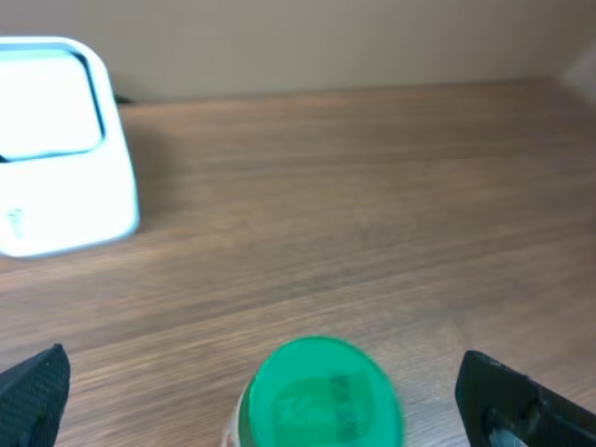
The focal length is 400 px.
- Taking the spot at (4,409) as the closer one, how much farther is the spot at (121,248)?
[A] 208 mm
[B] 65 mm
[C] 116 mm
- [A]
- Taking the spot at (478,328) as the closer one, how much farther is the spot at (522,130)?
[A] 149 mm
[B] 236 mm
- [B]
- Which one's nearer, the spot at (169,158) or the spot at (417,155)?
[A] the spot at (417,155)
[B] the spot at (169,158)
- [B]
- In this picture, how far from the camera is the spot at (487,330)?
[A] 475 mm
[B] 321 mm
[C] 703 mm
[D] 217 mm
- [B]
